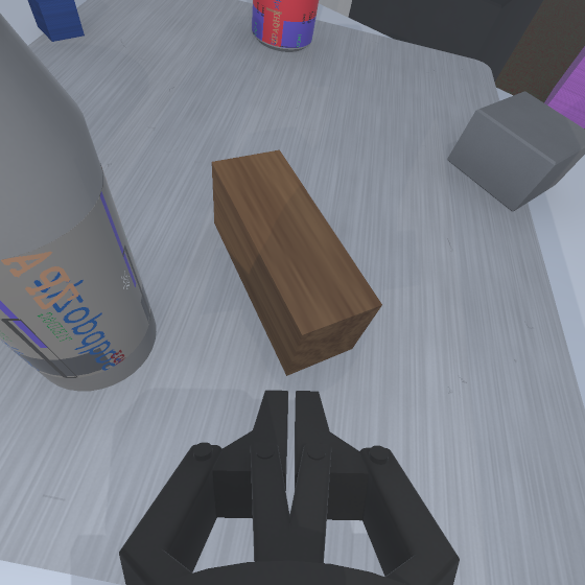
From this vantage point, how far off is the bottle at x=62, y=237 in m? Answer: 0.081 m
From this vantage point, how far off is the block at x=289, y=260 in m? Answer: 0.140 m
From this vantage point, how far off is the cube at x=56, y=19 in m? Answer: 0.260 m
